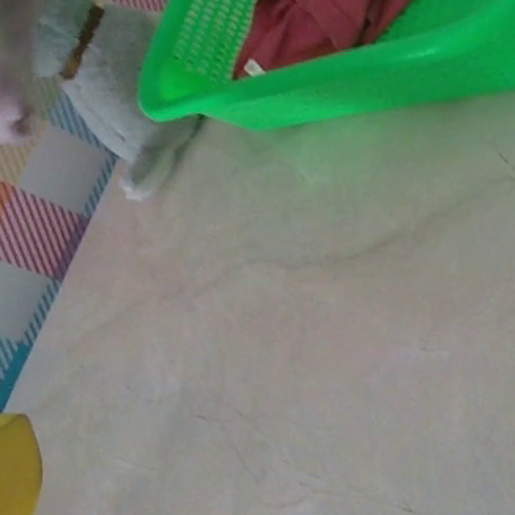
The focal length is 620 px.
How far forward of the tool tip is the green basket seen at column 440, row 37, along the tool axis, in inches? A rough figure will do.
~9 inches
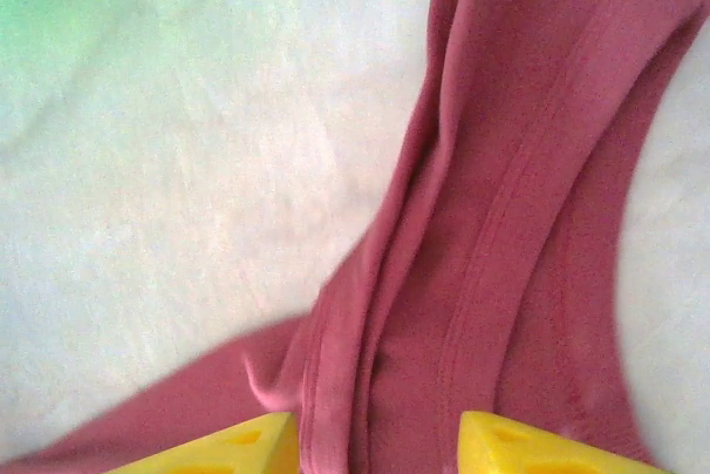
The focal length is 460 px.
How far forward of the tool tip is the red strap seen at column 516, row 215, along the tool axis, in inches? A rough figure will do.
~3 inches
